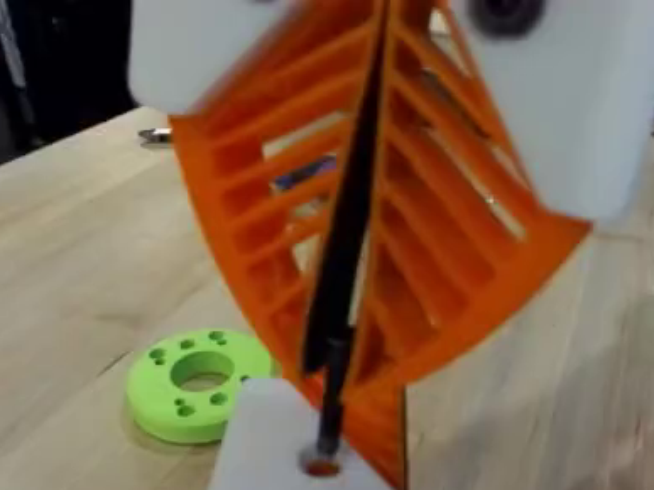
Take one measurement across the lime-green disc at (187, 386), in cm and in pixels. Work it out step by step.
Real size ≈ 8.5 cm
Endpoints: (151, 433), (231, 331)
Apparent size = √((231 - 151)² + (433 - 331)²) = 130 px
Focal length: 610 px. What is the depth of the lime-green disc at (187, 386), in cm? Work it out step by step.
Distance = focal length × real size / apparent size = 610 × 8.5 / 130 = 39.9 cm
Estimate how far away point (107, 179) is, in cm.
63.5
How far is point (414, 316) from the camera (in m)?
0.133
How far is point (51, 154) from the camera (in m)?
0.675
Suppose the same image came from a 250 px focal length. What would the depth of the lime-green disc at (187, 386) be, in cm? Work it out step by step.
Distance = focal length × real size / apparent size = 250 × 8.5 / 130 = 16.3 cm
